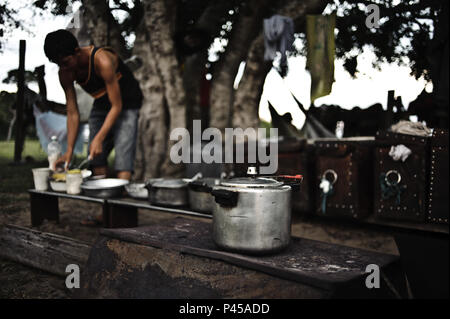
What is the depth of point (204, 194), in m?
2.318
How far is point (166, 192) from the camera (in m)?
2.510
